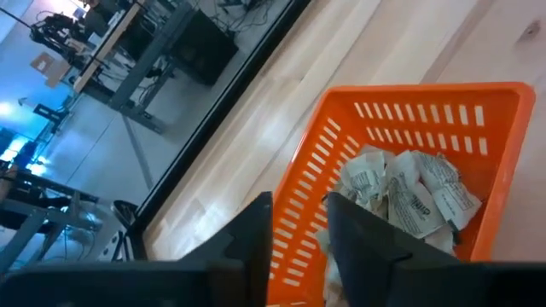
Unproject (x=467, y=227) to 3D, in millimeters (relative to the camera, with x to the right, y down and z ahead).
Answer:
(104, 39, 149)

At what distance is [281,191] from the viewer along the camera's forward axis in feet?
0.591

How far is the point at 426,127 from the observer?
166 mm

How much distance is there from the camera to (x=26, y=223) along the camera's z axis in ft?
8.158

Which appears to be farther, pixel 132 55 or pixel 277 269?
pixel 132 55

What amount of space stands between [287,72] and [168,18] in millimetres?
2445

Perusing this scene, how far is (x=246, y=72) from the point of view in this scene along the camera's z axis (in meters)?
0.386

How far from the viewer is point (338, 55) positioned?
295mm

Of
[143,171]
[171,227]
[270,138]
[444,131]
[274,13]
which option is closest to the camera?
[444,131]

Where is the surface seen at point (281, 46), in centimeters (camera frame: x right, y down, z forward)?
(0.9, -15.1, 37.9)

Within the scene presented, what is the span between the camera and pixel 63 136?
370.6 centimetres

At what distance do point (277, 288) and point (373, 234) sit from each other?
0.122 meters

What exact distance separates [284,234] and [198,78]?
8.050 feet

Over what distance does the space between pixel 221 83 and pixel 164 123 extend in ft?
2.742

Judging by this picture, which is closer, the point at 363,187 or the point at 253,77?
the point at 363,187

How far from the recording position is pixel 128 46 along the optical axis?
2.400 m

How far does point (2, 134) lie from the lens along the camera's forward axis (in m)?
3.191
